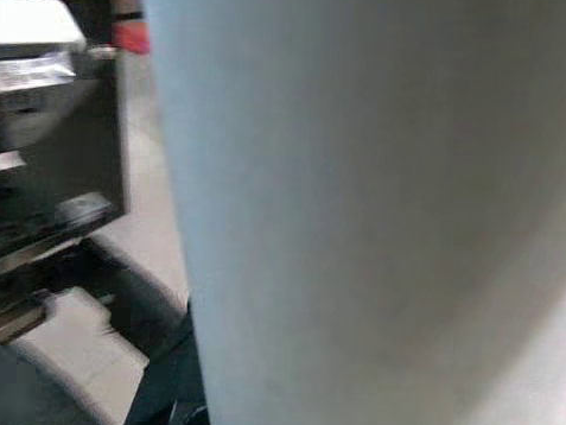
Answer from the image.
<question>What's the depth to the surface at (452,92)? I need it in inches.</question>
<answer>around 1.8 in</answer>
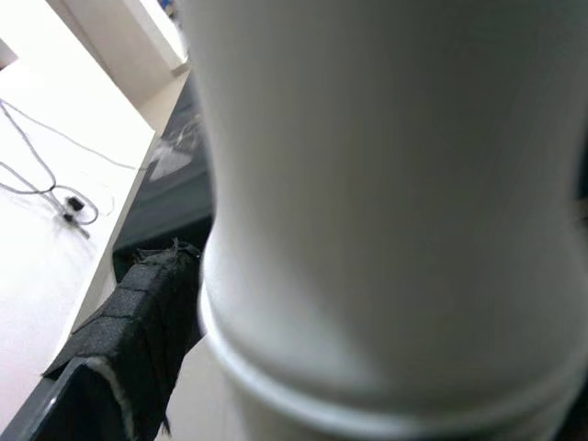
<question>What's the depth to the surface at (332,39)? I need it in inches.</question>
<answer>around 2.7 in</answer>
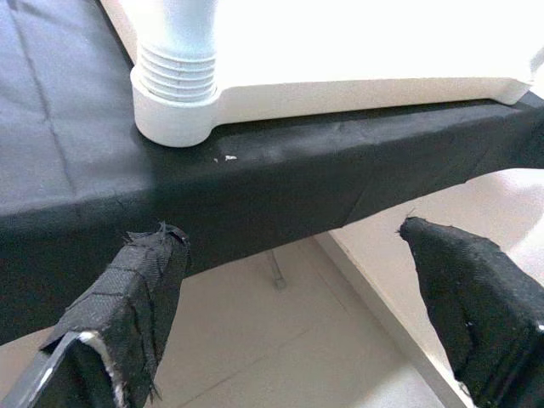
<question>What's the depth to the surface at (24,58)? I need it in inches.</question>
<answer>around 8.7 in</answer>
